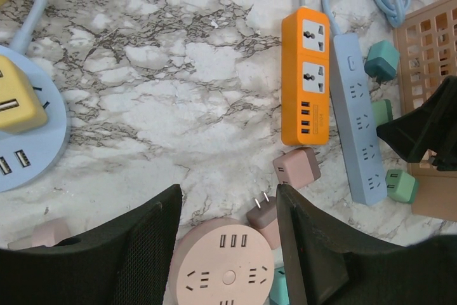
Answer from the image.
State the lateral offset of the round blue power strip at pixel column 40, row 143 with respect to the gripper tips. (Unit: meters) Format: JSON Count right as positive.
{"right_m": -0.14}
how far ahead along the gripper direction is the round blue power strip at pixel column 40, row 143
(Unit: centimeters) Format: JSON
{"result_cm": 6}
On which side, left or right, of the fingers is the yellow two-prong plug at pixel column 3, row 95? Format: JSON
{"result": "left"}
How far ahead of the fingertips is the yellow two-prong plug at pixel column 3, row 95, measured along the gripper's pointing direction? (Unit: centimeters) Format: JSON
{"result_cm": 5}
